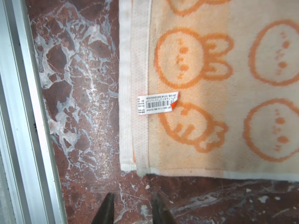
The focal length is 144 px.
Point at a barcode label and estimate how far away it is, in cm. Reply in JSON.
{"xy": [158, 102], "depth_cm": 13.7}
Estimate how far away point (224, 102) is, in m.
0.129
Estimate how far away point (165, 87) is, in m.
0.135
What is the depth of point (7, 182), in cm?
16.3
